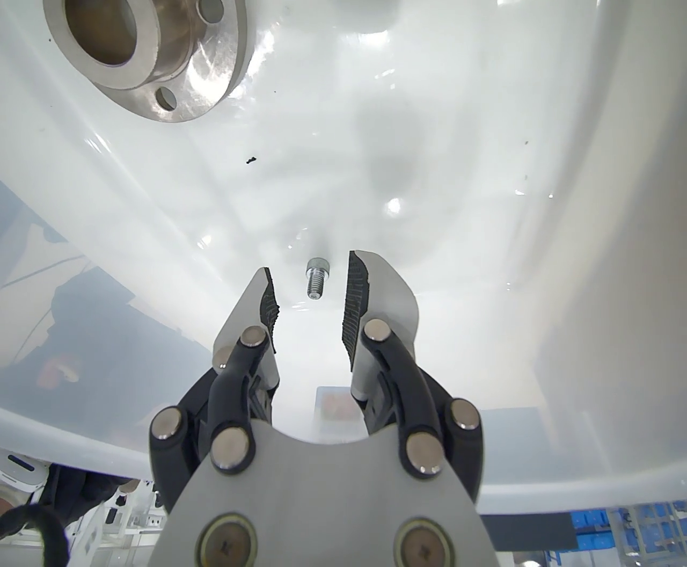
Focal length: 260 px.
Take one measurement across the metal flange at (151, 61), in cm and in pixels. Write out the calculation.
True size ≈ 4.6 cm
Opposite edges: (68, 61), (248, 61)
Apparent size = 248 − 68 = 180 px
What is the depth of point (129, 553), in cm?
386.3
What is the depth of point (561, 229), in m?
0.11
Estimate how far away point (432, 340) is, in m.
0.20
